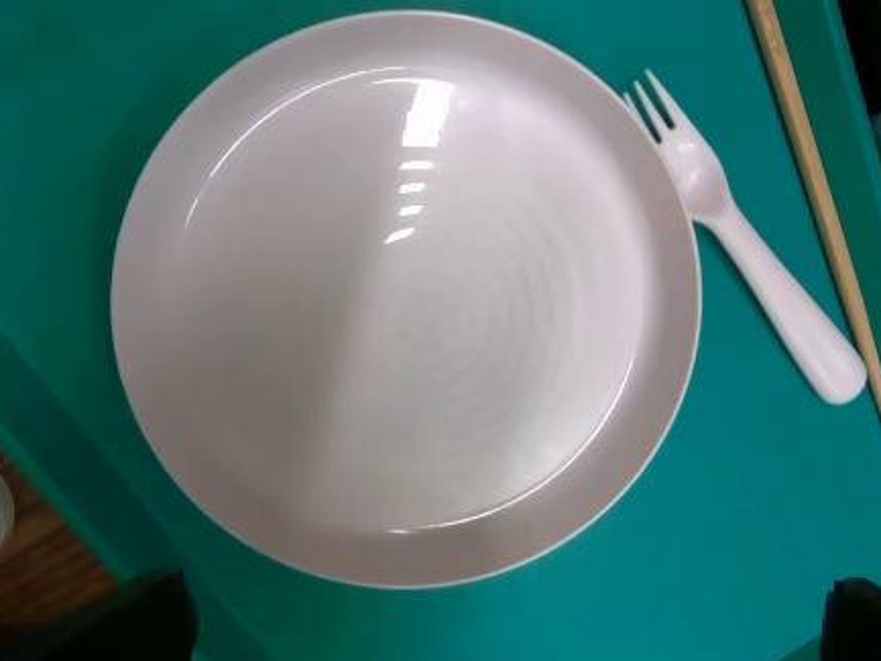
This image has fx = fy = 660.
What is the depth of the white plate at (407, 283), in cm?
20.6
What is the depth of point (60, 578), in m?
0.230
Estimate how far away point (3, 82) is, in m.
0.187
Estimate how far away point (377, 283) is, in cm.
22.1
